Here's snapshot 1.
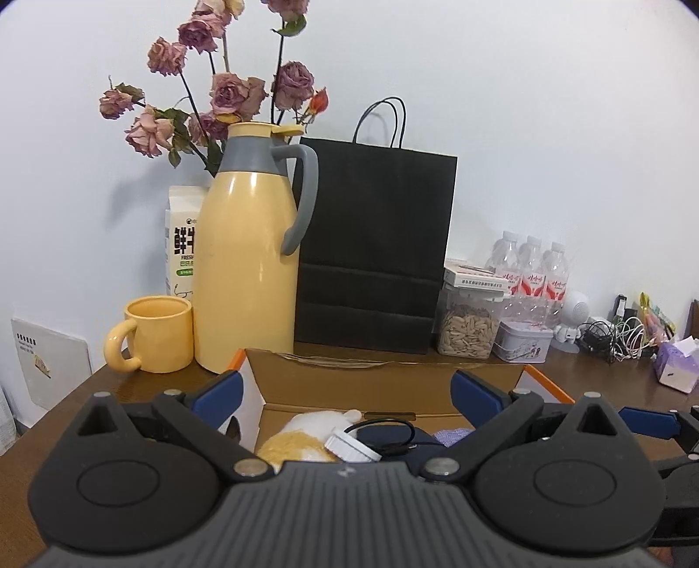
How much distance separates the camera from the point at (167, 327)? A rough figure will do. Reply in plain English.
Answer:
35cm, roughly.
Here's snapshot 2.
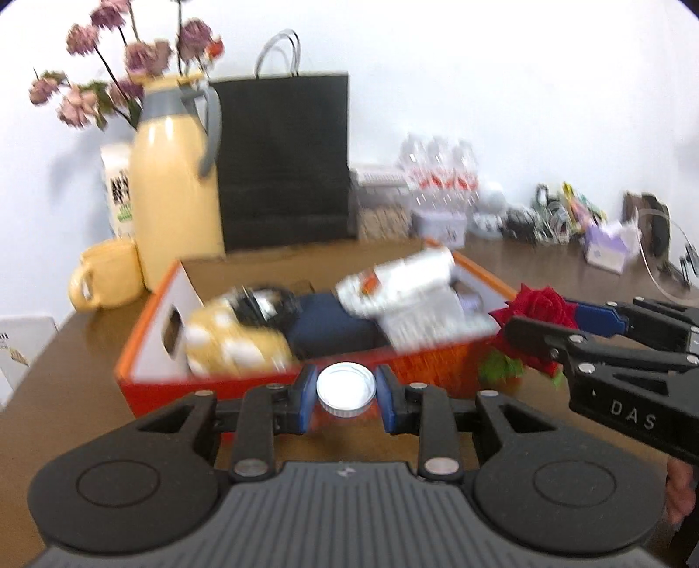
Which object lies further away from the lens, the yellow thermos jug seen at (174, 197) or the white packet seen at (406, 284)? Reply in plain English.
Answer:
The yellow thermos jug is the more distant one.
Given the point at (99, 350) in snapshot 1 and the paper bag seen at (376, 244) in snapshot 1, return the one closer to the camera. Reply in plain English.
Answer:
Closer: the paper bag seen at (376, 244) in snapshot 1
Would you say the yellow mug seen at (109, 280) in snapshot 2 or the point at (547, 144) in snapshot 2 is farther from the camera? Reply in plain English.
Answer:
The point at (547, 144) in snapshot 2 sits farther back.
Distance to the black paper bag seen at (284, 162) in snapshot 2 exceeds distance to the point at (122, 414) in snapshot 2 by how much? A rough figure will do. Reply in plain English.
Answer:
It's 31cm deeper.
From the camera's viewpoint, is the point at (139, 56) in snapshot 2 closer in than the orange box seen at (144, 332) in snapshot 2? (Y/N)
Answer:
N
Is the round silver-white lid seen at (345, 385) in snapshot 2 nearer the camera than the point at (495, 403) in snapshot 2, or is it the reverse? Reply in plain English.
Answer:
The point at (495, 403) in snapshot 2, I think.
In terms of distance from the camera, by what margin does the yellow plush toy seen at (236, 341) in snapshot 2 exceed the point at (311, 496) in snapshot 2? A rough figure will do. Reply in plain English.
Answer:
That's about 20cm.
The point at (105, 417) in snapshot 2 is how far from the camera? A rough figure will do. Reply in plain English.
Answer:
Depth: 21cm.
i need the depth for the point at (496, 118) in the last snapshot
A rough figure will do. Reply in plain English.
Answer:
Its depth is about 66cm.
